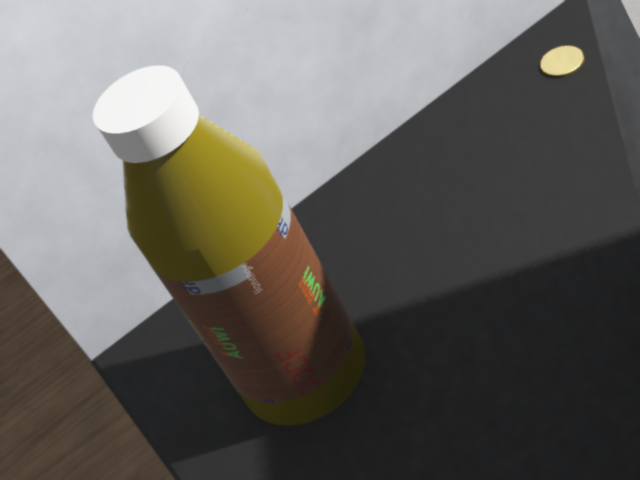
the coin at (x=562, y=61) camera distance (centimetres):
53.7
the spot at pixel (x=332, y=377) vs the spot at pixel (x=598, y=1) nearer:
spot at pixel (x=598, y=1)
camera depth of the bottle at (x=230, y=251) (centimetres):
39.2
